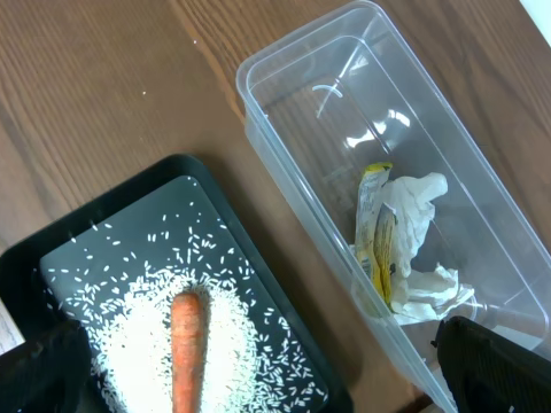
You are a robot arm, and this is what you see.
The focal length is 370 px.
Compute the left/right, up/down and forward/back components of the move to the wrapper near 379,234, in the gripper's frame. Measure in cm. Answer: right by 9.6 cm / down by 8.0 cm / forward by 18.9 cm
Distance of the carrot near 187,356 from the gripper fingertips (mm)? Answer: 245 mm
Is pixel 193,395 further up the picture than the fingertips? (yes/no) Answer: no
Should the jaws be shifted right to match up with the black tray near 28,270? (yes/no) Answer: no
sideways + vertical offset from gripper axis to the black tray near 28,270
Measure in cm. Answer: left by 20.0 cm / down by 11.7 cm
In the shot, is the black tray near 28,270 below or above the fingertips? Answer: above
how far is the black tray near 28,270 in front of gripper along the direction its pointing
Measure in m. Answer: 0.191 m
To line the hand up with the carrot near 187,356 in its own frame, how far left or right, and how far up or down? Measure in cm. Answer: left by 6.1 cm / down by 17.9 cm
